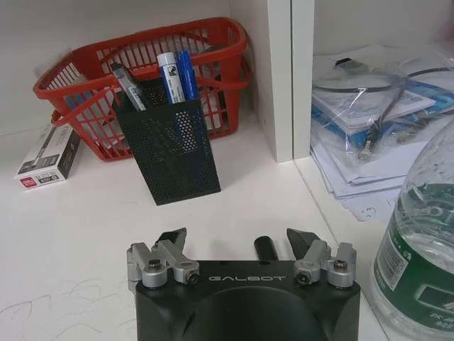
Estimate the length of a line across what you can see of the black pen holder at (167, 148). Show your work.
Actual size ≈ 12.8 cm
Edges: (152, 79), (179, 199)
Size in the image = √((179 - 152)² + (199 - 79)²) = 123 px
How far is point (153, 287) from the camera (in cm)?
11.9
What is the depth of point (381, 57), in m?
0.425
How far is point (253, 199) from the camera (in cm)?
28.3
